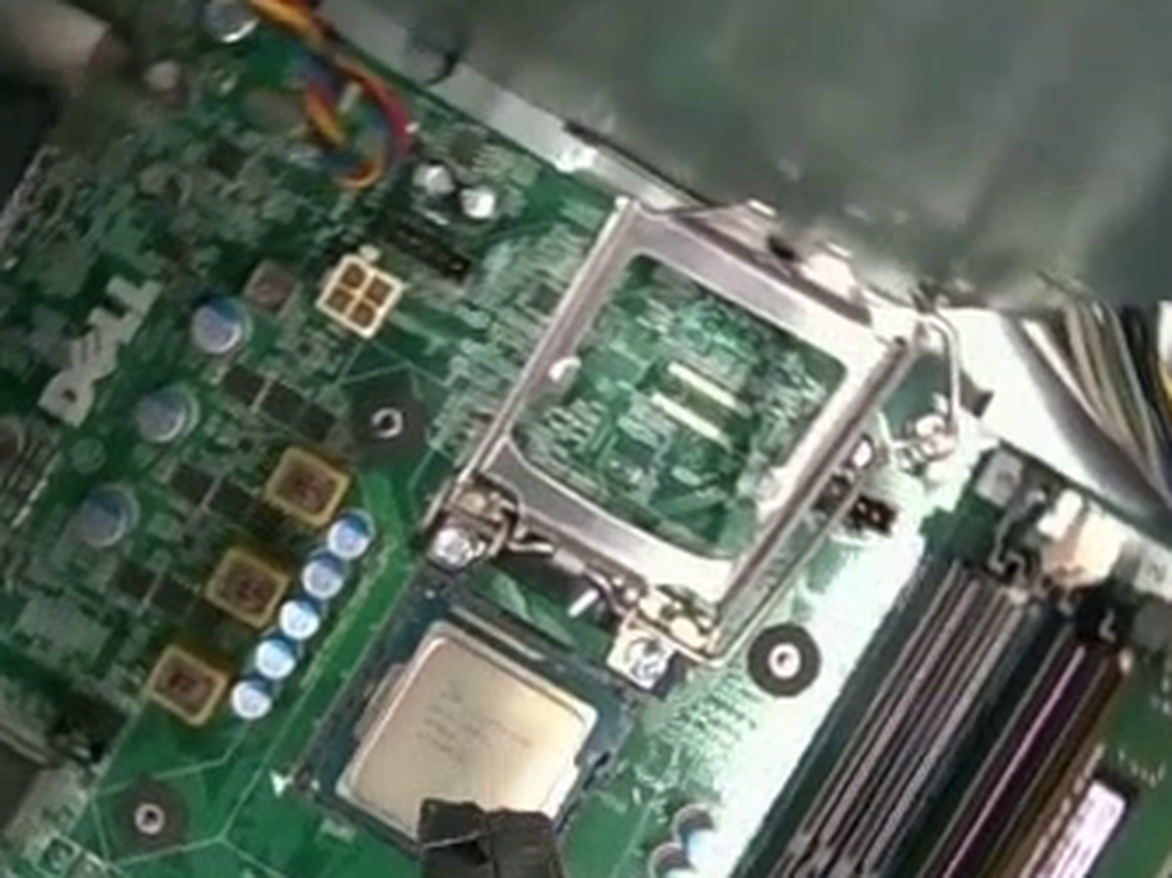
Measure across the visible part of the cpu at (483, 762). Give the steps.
True size ≈ 3.3 cm
Edge pixels: (381, 701), (558, 807)
Size in the image = √((558 - 381)² + (807 - 701)²) = 206 px
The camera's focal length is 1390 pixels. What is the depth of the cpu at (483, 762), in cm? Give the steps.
Depth = focal length × true size / size in the image = 1390 × 3.3 / 206 = 22.3 cm
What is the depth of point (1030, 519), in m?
0.215
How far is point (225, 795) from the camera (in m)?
0.225
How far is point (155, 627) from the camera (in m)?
0.225
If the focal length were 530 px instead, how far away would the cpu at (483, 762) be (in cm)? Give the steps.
Depth = focal length × true size / size in the image = 530 × 3.3 / 206 = 8.5 cm
